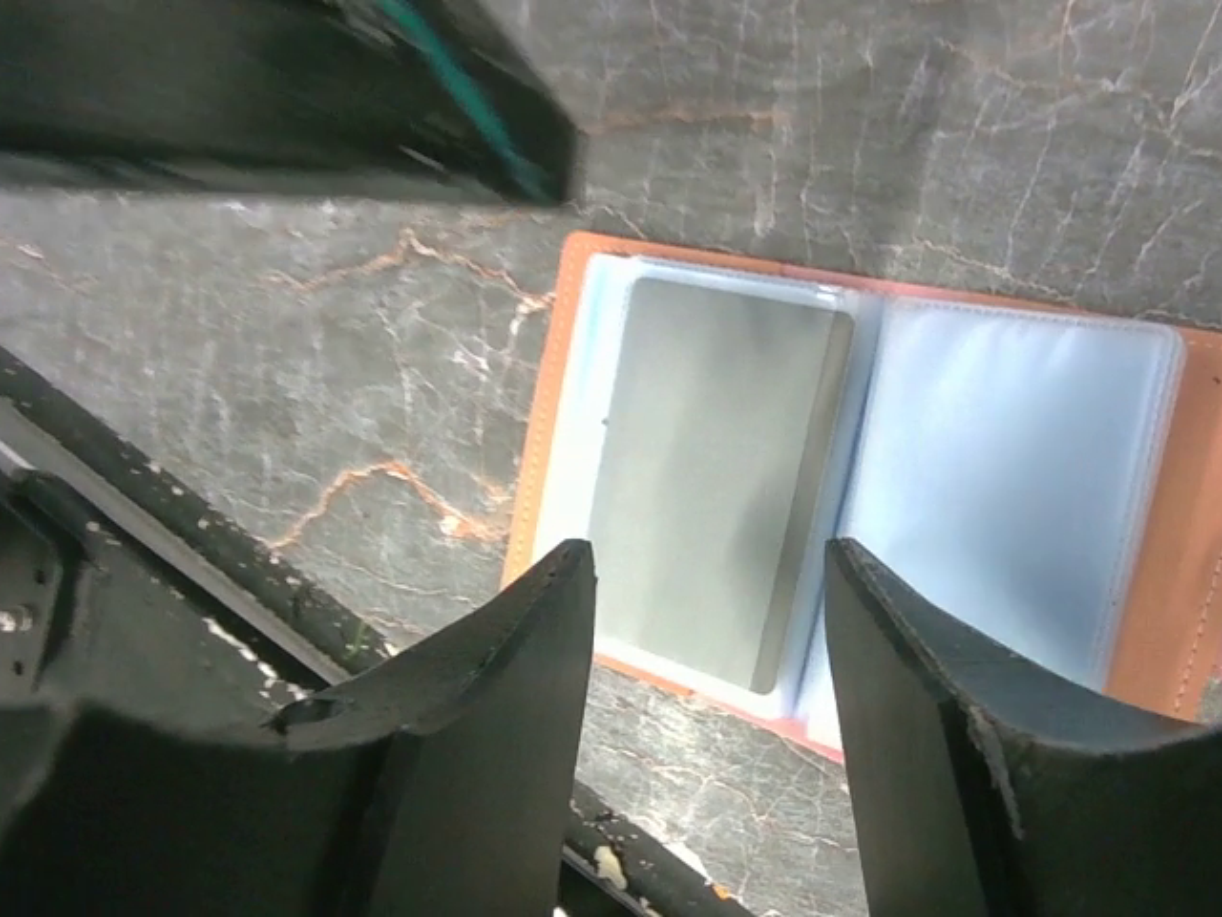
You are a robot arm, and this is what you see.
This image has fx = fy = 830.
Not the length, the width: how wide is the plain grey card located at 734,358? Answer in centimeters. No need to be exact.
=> 5 centimeters
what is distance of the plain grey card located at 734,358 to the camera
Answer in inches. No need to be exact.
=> 7 inches
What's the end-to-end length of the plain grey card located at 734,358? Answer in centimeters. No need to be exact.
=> 9 centimeters
